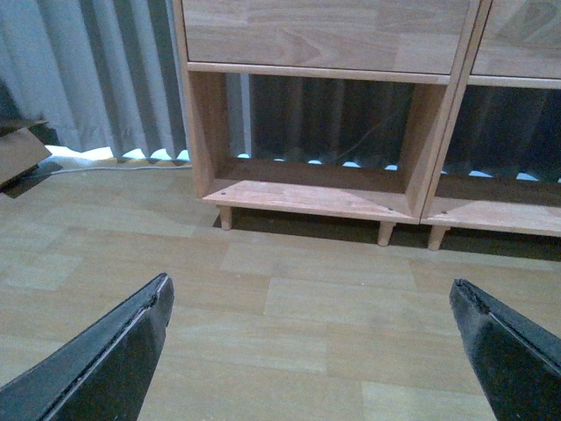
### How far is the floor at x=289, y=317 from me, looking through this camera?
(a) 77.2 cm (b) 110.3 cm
(a)

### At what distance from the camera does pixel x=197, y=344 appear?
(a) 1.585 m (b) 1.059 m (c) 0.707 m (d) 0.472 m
(c)

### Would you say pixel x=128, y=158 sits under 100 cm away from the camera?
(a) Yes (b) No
(b)

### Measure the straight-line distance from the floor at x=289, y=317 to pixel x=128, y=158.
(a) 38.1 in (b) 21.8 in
(a)

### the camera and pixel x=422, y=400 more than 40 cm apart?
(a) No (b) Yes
(b)

